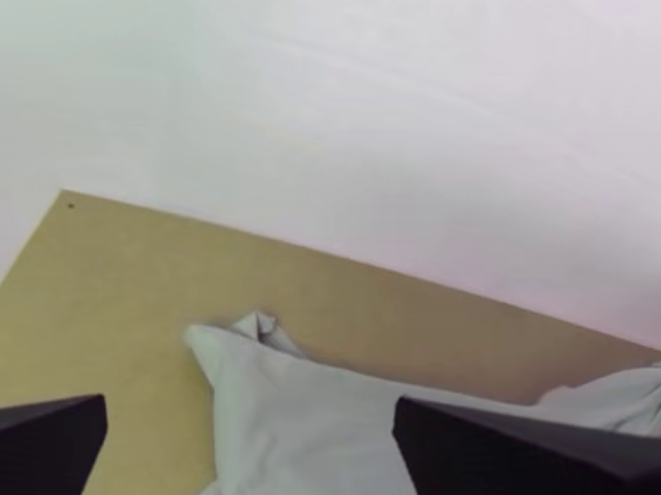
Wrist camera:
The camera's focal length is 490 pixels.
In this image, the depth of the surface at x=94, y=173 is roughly 515 mm.
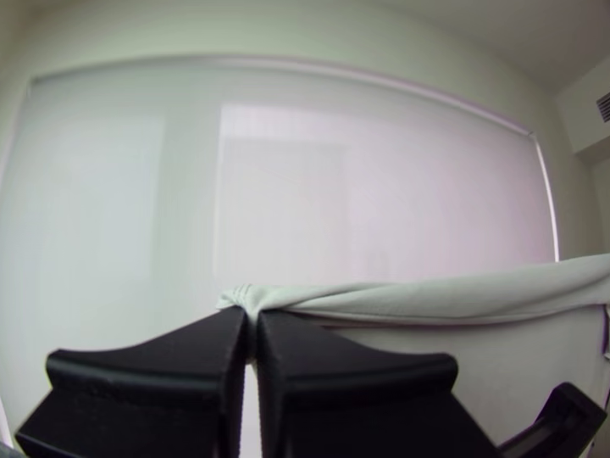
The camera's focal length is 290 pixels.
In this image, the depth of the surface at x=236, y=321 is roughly 80 mm.
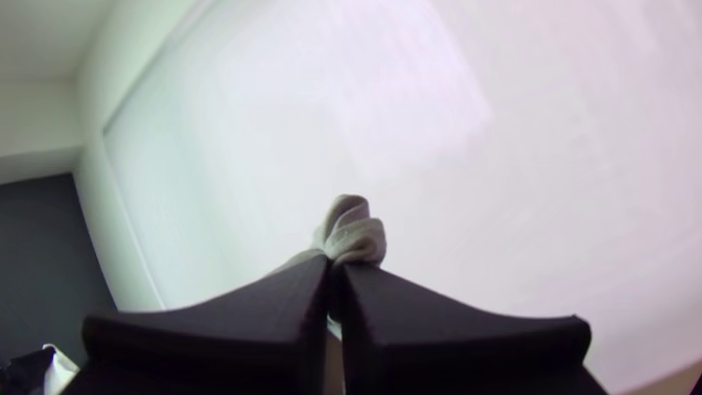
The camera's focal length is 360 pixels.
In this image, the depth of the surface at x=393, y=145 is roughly 670 mm.
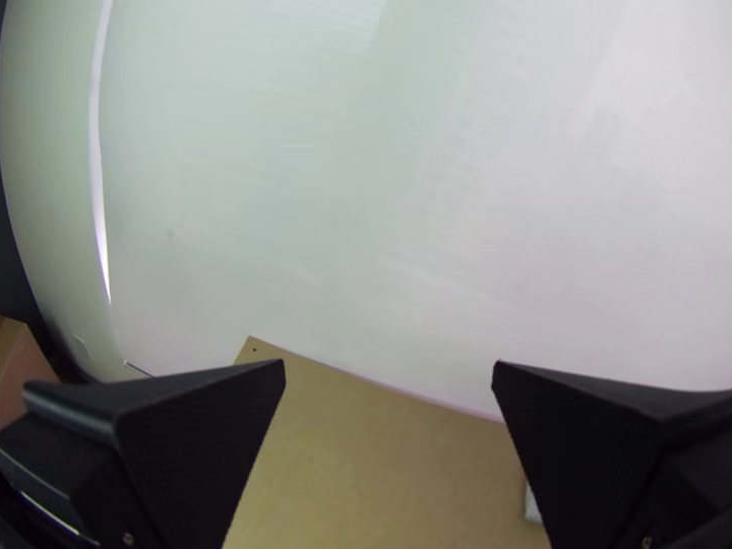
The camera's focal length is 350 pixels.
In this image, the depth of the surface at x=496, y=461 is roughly 585 mm.
